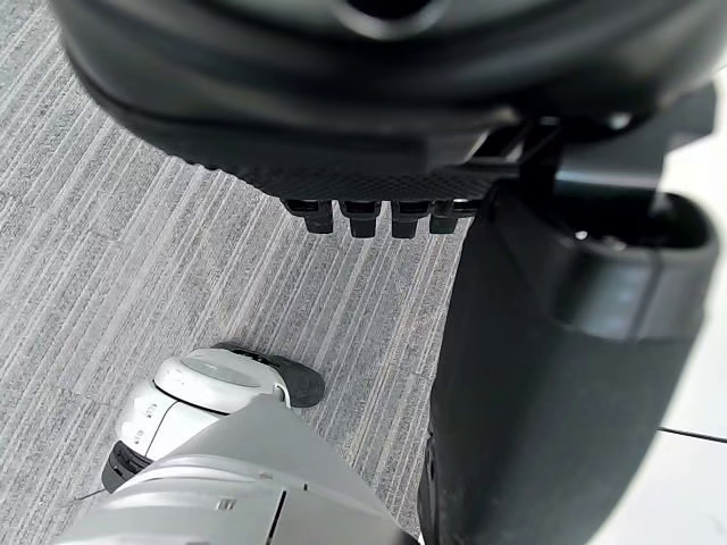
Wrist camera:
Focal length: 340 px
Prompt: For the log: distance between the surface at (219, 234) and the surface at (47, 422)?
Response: 0.380 meters.

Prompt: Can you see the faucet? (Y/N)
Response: N.

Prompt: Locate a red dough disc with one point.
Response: The camera can't see the red dough disc from here.

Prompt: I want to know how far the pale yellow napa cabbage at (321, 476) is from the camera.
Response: I don't see a pale yellow napa cabbage.

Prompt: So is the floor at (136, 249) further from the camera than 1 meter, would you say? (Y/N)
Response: N.

